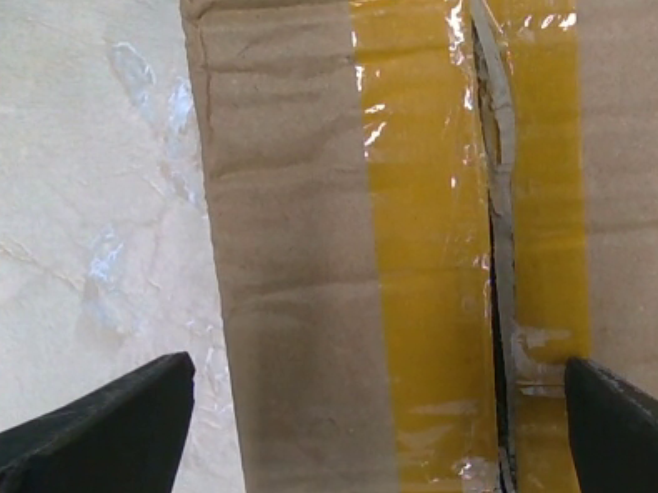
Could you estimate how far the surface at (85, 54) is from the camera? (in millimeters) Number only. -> 274
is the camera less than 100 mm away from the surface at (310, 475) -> no
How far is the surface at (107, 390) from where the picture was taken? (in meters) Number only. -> 0.124
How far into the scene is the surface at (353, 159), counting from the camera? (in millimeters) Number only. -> 128
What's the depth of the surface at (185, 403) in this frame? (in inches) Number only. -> 5.8
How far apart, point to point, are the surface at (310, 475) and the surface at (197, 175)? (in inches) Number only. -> 6.5
